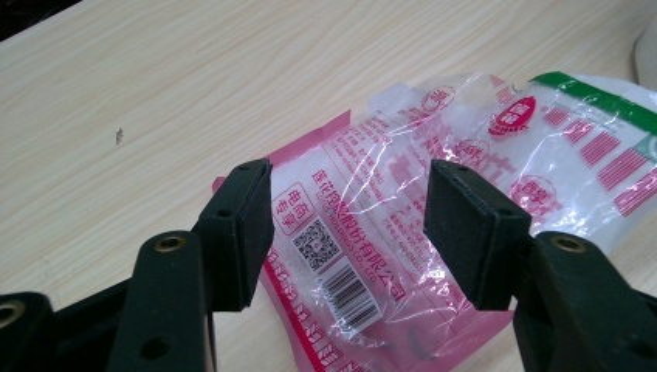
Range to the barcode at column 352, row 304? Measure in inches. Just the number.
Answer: 6.7
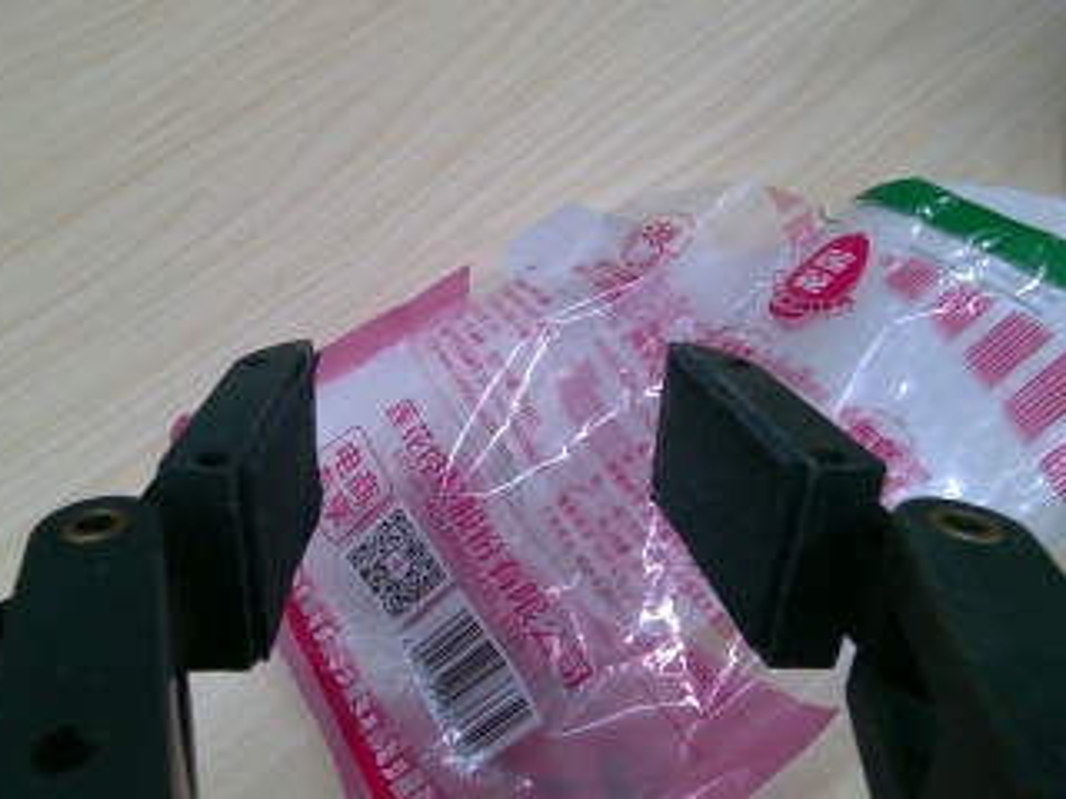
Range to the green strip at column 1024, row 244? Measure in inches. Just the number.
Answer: 6.7
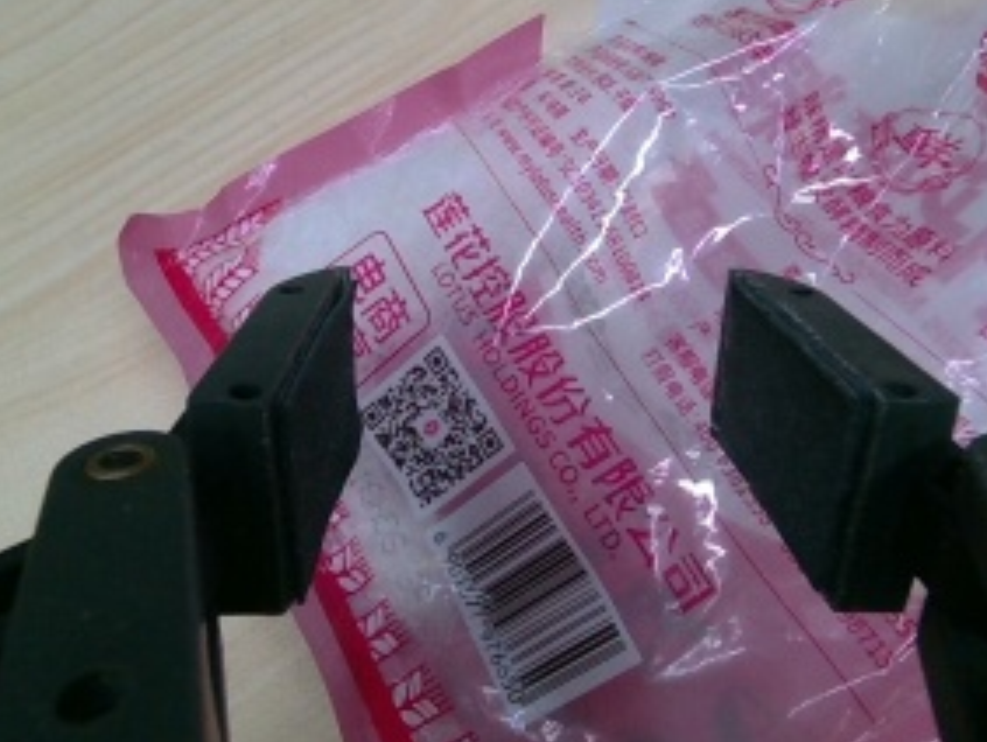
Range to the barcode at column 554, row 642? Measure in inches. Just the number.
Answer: 4.8
